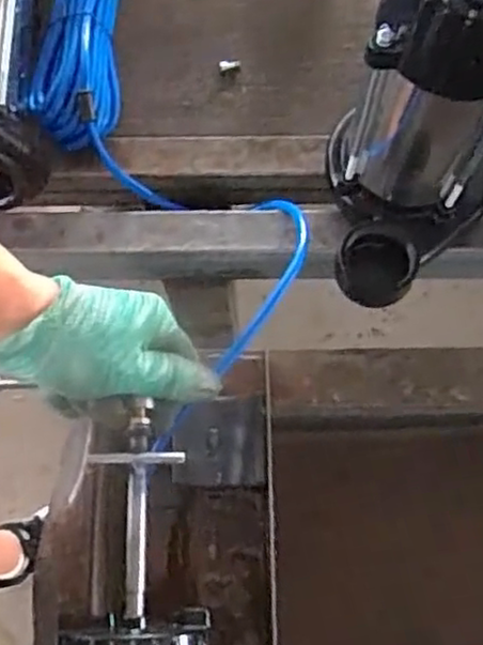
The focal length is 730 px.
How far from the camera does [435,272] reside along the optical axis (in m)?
0.607

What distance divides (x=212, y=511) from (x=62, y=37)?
41.0 centimetres

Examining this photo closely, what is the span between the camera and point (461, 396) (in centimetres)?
52.6

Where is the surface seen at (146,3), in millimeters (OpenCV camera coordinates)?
(-84, -282, 623)

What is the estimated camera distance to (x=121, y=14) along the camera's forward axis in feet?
2.026

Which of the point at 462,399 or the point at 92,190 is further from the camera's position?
the point at 92,190

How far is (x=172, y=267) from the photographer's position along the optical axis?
57.0 cm

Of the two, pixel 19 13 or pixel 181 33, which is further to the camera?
pixel 181 33

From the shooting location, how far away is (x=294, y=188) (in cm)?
59.5

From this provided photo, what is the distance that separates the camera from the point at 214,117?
0.592 meters

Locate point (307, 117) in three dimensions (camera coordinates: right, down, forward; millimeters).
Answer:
(54, -168, 588)

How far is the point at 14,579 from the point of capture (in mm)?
1149

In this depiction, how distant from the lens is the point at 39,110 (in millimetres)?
549

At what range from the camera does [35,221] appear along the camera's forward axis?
55.7cm

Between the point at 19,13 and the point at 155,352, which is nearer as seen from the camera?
the point at 155,352

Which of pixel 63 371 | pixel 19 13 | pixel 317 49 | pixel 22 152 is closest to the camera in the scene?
pixel 63 371

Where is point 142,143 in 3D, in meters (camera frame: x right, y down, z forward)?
(-0.081, -0.146, 0.583)

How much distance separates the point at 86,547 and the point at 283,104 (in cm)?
37.3

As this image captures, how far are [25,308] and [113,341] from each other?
2.07 inches

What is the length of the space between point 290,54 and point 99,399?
35.2cm

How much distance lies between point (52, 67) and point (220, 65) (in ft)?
0.461

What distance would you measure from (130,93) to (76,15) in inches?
2.92

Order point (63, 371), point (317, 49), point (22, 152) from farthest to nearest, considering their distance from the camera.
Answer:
1. point (317, 49)
2. point (22, 152)
3. point (63, 371)
